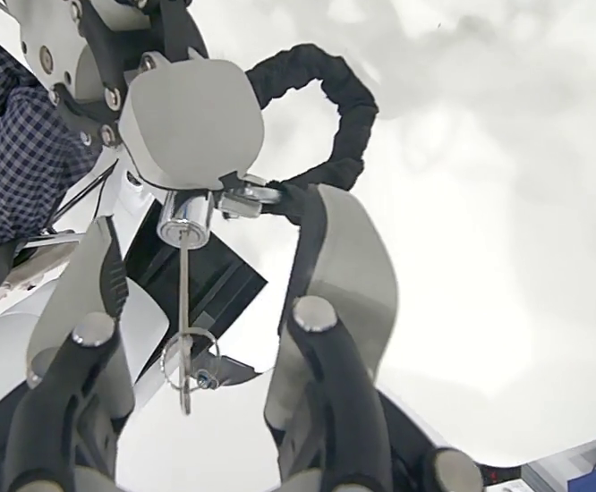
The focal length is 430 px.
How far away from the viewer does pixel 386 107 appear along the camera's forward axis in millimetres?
413

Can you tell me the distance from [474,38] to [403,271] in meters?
0.24

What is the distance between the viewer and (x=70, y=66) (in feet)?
0.50

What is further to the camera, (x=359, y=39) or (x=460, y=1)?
(x=359, y=39)

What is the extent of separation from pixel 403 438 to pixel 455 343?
1.520ft

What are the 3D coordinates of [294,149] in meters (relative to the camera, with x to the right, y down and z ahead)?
(-0.008, -0.104, 0.462)

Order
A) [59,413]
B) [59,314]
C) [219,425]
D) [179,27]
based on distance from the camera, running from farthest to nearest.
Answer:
[219,425] > [179,27] > [59,314] > [59,413]

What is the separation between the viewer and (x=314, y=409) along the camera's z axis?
7.4 cm

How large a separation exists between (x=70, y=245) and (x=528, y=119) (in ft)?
3.70

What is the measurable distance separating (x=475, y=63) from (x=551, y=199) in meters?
0.14

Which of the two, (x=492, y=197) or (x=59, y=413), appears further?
(x=492, y=197)

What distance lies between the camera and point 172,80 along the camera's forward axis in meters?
0.14

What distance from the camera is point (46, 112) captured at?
709 mm

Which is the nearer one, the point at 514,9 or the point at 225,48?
the point at 514,9

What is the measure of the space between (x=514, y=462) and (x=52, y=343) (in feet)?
1.99

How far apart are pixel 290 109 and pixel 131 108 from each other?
0.33 metres

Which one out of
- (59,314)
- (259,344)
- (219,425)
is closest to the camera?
(59,314)

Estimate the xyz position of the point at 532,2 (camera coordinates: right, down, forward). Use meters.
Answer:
(0.180, -0.187, 0.341)

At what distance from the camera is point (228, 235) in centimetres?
55.0

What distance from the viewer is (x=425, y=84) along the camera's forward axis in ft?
1.29

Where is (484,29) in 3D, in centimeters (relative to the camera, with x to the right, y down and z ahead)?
(15.0, -17.5, 36.0)

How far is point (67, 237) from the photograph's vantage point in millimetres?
1086

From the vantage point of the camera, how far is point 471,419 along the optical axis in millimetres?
548
